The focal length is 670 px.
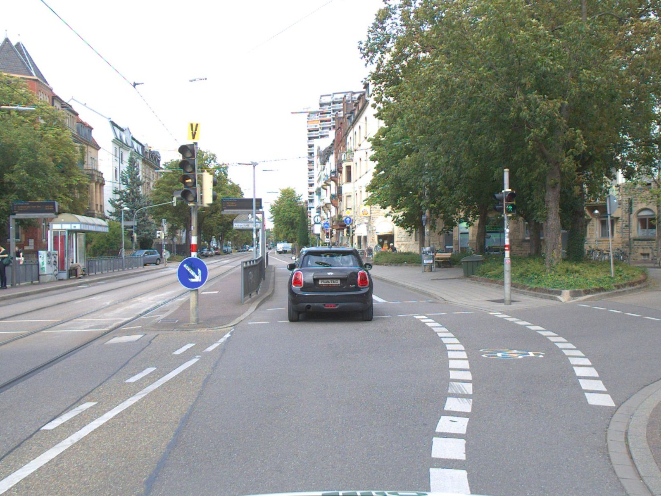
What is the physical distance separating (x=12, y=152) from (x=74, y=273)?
16.7 m

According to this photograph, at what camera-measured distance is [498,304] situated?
54.2 feet

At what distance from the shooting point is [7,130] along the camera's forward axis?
50103mm

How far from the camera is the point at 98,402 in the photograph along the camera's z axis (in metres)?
6.55

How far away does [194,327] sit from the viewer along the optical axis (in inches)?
491

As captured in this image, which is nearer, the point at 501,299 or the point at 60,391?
the point at 60,391

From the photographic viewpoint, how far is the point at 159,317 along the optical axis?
48.2 ft

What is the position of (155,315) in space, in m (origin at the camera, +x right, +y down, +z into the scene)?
(-4.02, 1.47, 15.41)

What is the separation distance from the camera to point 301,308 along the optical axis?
12460 millimetres

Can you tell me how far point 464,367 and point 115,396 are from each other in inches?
163

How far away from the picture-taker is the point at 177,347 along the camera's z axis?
10.1m

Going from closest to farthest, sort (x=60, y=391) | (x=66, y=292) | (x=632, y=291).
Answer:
(x=60, y=391) → (x=632, y=291) → (x=66, y=292)

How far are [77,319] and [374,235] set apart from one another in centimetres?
5224

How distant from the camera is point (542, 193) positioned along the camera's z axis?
22.2m

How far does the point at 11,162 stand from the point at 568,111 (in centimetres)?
4030

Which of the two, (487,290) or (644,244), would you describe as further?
(644,244)

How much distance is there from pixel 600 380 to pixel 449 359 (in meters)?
1.95

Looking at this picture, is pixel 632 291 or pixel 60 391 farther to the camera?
pixel 632 291

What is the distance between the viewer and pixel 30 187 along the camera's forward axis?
45836mm

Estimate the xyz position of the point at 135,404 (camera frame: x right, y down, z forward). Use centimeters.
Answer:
(-189, 144, 651)

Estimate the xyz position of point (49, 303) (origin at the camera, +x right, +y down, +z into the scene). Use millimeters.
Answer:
(-8309, 1560, 19839)

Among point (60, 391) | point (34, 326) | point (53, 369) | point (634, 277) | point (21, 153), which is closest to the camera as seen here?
point (60, 391)

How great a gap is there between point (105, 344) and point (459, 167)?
1587cm
